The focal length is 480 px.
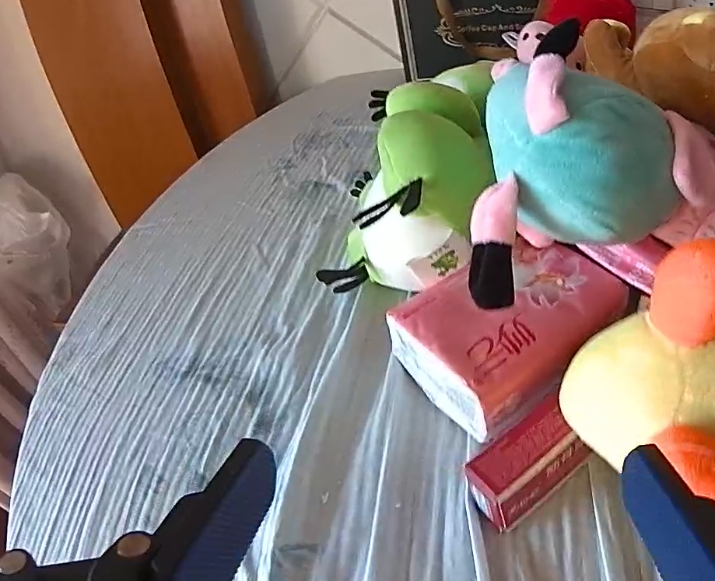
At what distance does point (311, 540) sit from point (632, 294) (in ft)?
0.758

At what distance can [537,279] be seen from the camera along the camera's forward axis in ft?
0.864

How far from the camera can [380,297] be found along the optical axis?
0.360m

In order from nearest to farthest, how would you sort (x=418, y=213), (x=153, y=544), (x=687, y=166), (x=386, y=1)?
1. (x=153, y=544)
2. (x=687, y=166)
3. (x=418, y=213)
4. (x=386, y=1)

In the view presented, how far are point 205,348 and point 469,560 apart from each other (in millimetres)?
257

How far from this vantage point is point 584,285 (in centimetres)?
25.0

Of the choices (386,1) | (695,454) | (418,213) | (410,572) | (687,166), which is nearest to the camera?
(695,454)

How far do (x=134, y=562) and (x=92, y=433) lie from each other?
0.331m

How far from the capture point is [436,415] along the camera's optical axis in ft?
0.903

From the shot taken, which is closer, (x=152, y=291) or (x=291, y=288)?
(x=291, y=288)

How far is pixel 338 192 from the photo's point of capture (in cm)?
49.1

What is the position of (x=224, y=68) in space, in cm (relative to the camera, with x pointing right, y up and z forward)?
(-23.5, 36.7, 72.1)

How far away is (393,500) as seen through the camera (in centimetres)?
24.3

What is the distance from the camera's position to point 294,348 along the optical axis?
1.136ft

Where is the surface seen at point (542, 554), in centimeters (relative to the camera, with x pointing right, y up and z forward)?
(8.7, -13.2, 19.8)

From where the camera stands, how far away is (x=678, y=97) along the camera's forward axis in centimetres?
22.1

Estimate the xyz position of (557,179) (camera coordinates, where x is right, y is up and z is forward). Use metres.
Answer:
(0.088, 0.051, 0.196)

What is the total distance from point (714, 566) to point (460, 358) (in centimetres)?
18.6

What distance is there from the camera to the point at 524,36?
342 millimetres

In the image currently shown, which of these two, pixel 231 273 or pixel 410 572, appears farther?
pixel 231 273

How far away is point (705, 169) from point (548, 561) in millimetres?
215

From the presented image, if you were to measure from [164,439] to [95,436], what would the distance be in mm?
78

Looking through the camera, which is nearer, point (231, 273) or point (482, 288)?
point (482, 288)
